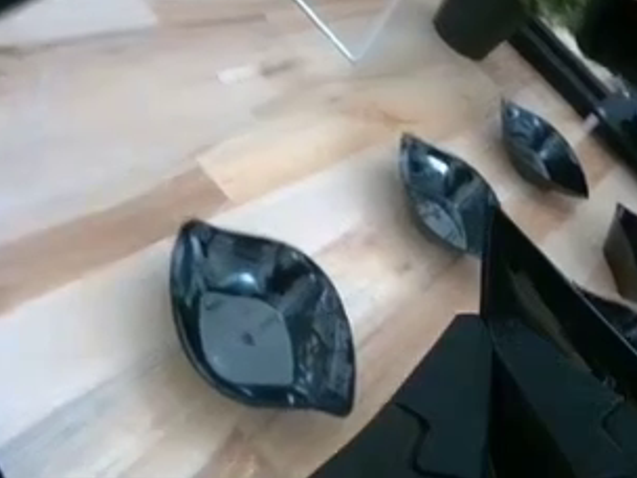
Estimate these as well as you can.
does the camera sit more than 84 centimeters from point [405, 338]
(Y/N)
N
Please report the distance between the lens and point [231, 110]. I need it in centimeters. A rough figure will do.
43 centimeters
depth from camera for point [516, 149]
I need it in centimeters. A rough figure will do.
55 centimeters
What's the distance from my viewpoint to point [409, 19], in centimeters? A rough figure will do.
64 centimeters
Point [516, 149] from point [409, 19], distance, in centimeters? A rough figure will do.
17 centimeters
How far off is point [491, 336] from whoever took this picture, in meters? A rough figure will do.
0.09 meters
